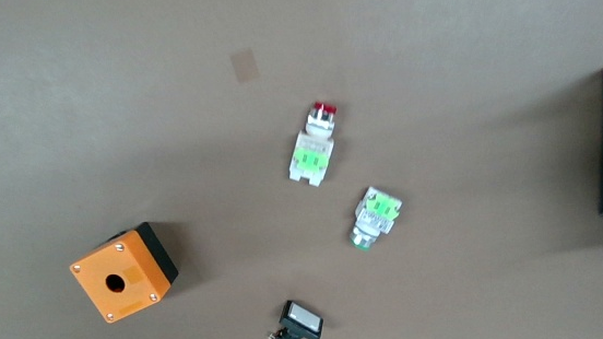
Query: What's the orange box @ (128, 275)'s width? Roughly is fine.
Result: approx. 9 centimetres
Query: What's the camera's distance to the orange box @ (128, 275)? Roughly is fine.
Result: approx. 44 centimetres
